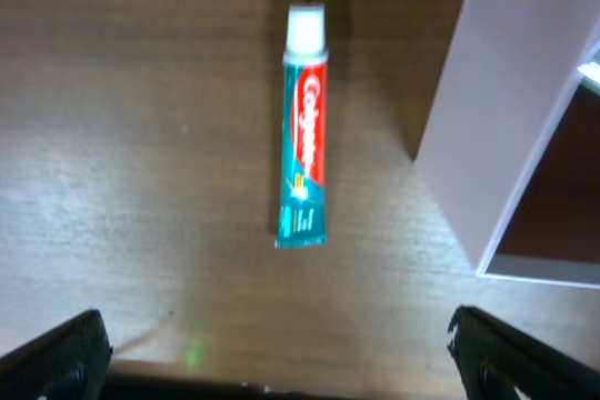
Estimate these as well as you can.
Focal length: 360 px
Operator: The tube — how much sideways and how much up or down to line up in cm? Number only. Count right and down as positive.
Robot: [+1.0, -1.7]
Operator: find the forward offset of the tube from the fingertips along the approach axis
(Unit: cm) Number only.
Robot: 11.6
